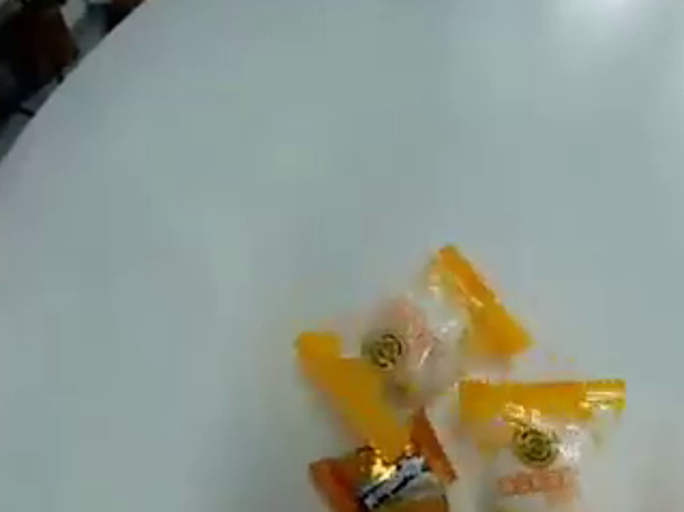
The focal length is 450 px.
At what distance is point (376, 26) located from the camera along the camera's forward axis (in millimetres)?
285

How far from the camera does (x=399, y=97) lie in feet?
0.780

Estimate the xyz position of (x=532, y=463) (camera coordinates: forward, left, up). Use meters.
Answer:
(0.117, -0.056, -0.062)

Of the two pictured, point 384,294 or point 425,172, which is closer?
point 384,294

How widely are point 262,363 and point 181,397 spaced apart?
0.115 feet

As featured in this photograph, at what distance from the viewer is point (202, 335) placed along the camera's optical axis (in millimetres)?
172

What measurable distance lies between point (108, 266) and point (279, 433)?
0.384 ft

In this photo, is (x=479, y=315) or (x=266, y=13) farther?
(x=266, y=13)

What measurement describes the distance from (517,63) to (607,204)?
4.67 inches

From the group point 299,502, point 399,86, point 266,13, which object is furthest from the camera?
point 266,13

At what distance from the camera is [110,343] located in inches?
6.89

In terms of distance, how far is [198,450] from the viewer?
14.8 cm

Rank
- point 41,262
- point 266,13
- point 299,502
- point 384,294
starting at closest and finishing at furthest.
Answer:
point 299,502 → point 384,294 → point 41,262 → point 266,13

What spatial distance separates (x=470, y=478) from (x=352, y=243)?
0.339ft

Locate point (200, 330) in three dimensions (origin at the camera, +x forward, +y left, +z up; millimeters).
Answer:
(173, 57, -28)

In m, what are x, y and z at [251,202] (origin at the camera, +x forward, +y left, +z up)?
(0.205, 0.041, 0.025)

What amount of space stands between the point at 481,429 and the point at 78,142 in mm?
283

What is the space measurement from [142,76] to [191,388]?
23.3 centimetres

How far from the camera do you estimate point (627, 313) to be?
0.159m

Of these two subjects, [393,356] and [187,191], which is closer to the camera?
[393,356]

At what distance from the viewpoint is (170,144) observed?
23.6cm

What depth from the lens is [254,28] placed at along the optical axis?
0.299 meters

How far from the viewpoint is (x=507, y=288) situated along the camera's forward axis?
0.170 meters
